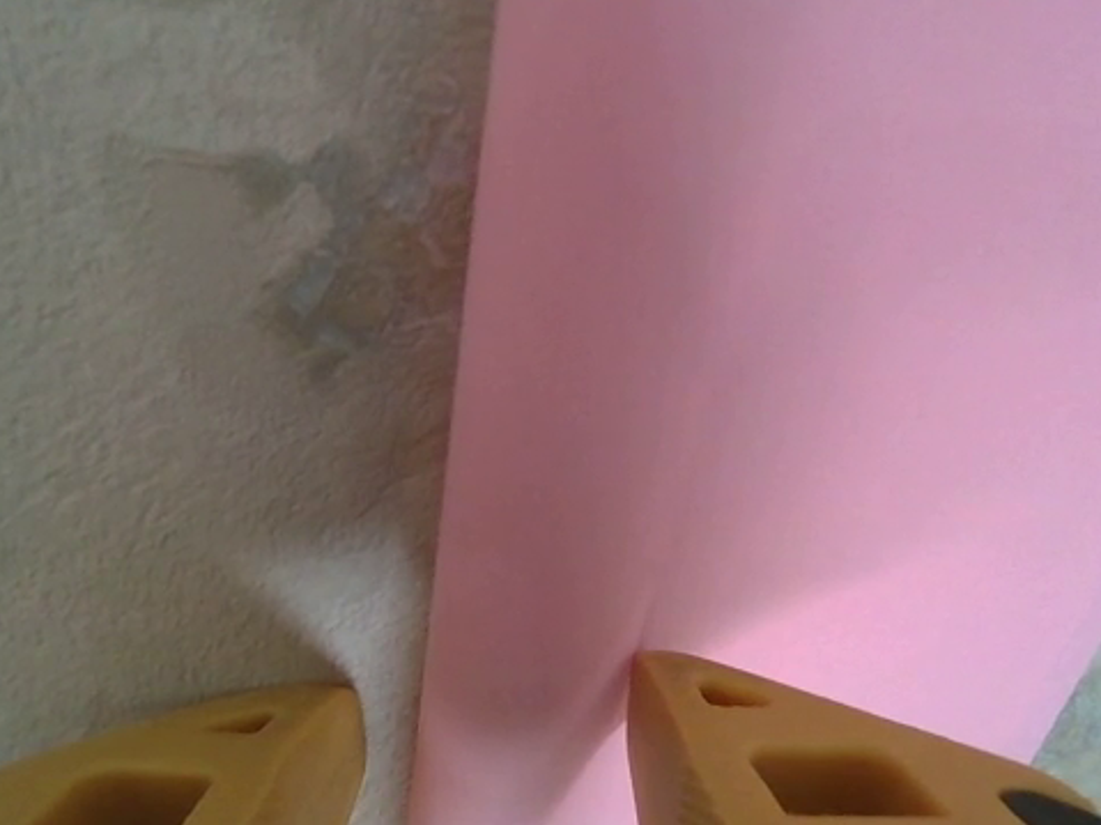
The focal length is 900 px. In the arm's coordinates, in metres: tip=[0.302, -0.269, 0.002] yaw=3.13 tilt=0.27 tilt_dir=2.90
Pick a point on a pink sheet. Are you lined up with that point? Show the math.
Pink sheet: at (835, 345)
Spot straight below the gripper: (474, 695)
Offset right in the picture: about 0.034 m
Offset up in the picture: about 0.037 m
Picture right, in the arm's axes = (cos(yaw), sin(yaw)) = (cos(3.13), sin(3.13)) = (-1.000, 0.012)
Picture up, in the arm's axes = (-sin(yaw), cos(yaw)) = (-0.012, -1.000)
Move = offset right * picture right + offset up * picture up = 0.034 * (-1.000, 0.012) + 0.037 * (-0.012, -1.000) = (-0.034, -0.037) m
Target = tip + move = (0.302, -0.269) + (-0.034, -0.037) = (0.268, -0.306) m
Distance to move = sqrt((-0.034)^2 + (-0.037)^2) = 0.050 m
Lined up (within 0.02 m)? 0.050 >= 0.02, so no
